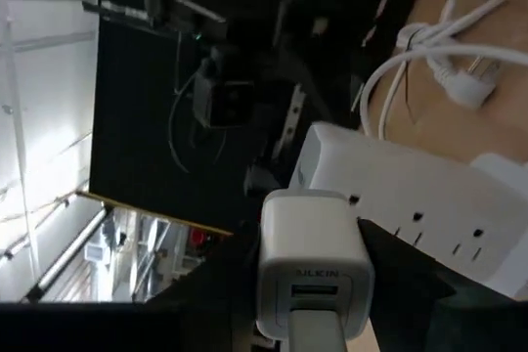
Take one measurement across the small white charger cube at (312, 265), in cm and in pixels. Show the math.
Actual size ~ 2.7 cm
Endpoints: (259, 264), (371, 267)
Apparent size = sqrt((371 - 259)**2 + (267 - 264)**2) = 112 px
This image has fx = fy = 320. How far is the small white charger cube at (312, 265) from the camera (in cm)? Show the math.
Depth = focal length * actual size / apparent size = 320 * 2.7 / 112 = 7.7 cm
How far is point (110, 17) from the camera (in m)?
1.192
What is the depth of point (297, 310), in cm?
8.0
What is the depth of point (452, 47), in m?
0.283
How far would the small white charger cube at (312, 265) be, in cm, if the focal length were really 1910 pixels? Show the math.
Depth = focal length * actual size / apparent size = 1910 * 2.7 / 112 = 46.0 cm
